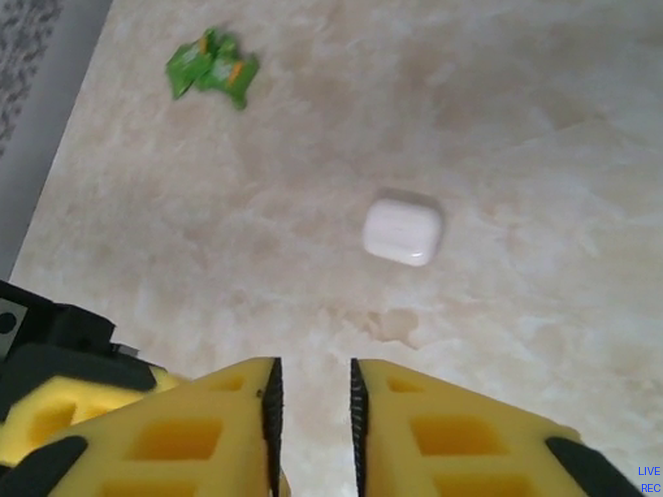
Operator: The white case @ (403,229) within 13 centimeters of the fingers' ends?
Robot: No.
